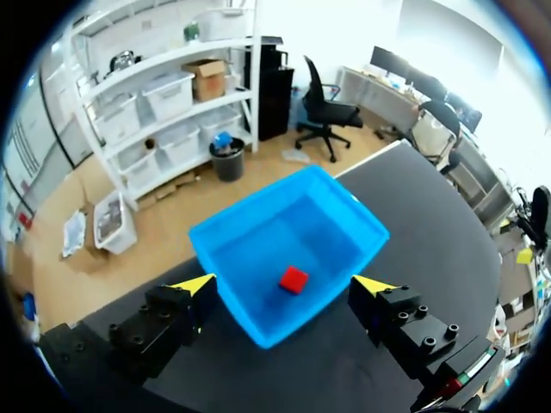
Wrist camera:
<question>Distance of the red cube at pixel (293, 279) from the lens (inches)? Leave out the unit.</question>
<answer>9.0</answer>
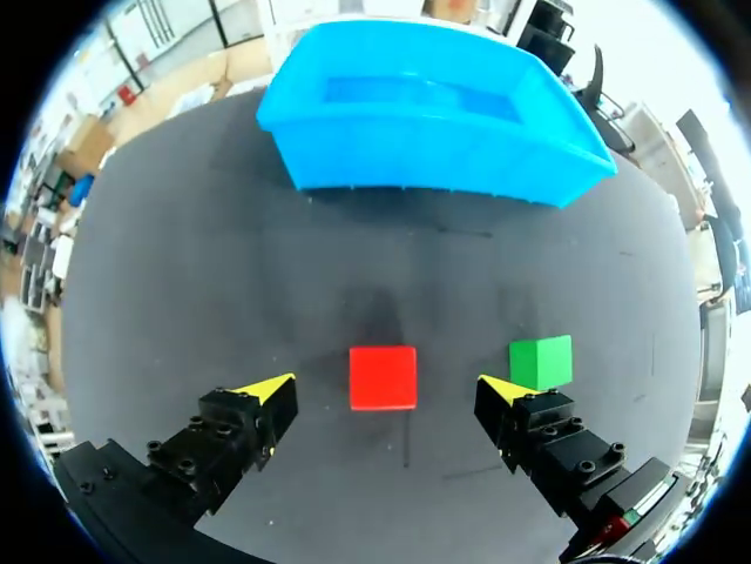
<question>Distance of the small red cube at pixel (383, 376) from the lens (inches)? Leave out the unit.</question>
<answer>4.2</answer>
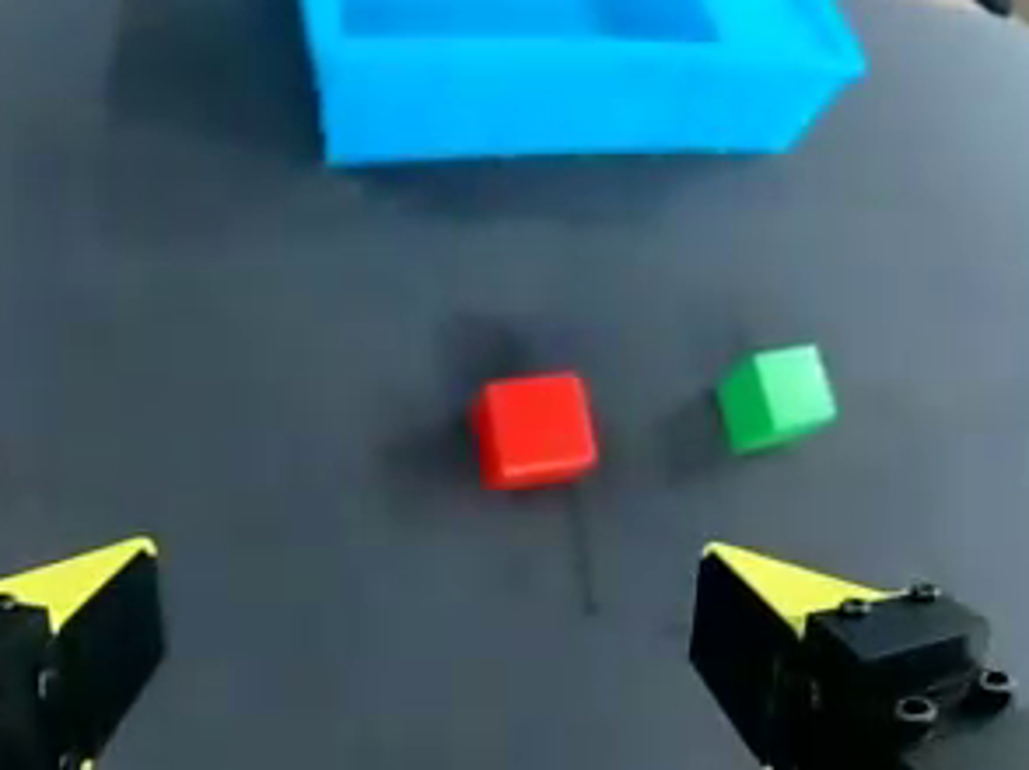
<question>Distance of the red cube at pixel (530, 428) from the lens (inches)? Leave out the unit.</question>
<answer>8.8</answer>
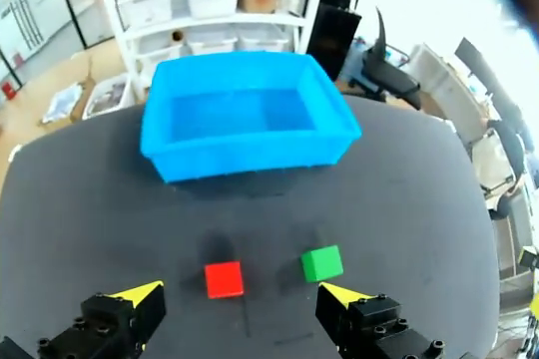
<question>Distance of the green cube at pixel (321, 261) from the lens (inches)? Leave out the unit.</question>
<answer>7.3</answer>
